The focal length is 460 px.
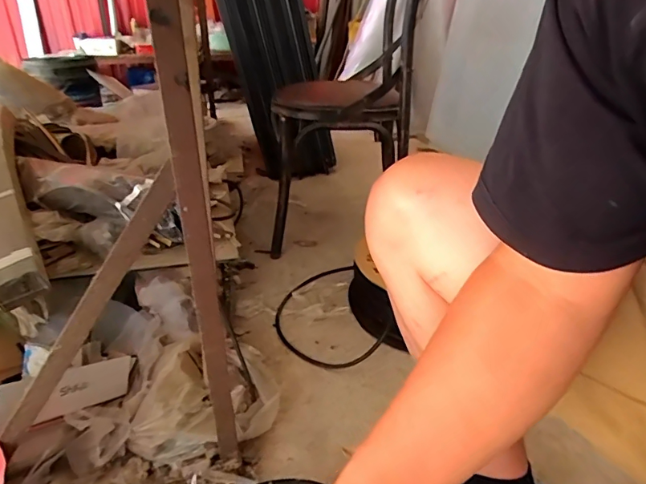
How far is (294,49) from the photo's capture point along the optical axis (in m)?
1.976

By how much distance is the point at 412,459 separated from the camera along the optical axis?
0.344m

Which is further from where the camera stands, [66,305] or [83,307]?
[66,305]

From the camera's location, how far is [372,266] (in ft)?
3.543

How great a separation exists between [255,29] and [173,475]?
62.85 inches

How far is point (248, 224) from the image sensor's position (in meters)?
1.596

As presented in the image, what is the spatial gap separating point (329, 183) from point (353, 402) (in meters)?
1.301

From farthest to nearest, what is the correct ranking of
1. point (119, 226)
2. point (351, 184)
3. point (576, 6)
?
point (351, 184) → point (119, 226) → point (576, 6)

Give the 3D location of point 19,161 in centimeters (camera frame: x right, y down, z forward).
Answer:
(-77.3, -20.5, 115.3)

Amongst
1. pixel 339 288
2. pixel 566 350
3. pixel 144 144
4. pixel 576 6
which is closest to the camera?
pixel 576 6

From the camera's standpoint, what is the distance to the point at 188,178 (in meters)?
0.497

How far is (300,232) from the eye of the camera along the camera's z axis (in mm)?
1507

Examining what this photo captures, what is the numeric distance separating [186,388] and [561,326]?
601 millimetres

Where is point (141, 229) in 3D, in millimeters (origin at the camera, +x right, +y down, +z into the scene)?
(-205, -14, 512)

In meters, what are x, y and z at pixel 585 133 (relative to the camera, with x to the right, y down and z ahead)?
(0.150, -0.062, 0.263)

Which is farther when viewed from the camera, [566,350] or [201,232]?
[201,232]

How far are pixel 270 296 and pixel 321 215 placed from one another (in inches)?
21.50

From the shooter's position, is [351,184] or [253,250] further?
[351,184]

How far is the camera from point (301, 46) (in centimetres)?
201.4

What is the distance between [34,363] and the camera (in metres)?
0.800

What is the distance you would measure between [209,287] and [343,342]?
50.8 cm

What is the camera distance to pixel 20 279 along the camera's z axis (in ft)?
2.484

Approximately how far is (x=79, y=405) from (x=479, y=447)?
66.5 centimetres
